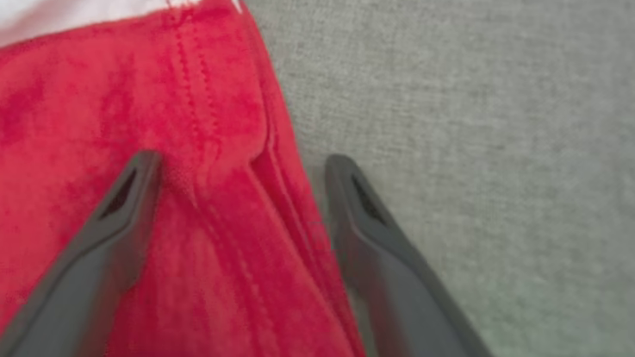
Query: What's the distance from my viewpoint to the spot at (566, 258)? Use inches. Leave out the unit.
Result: 3.7
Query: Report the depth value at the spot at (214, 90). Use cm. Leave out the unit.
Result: 9.8
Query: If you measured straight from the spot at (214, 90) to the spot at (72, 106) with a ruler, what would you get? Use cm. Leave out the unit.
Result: 3.7
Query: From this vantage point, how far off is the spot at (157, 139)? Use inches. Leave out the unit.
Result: 3.8
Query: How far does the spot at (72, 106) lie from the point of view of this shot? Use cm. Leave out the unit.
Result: 9.6
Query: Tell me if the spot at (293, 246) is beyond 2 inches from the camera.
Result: yes
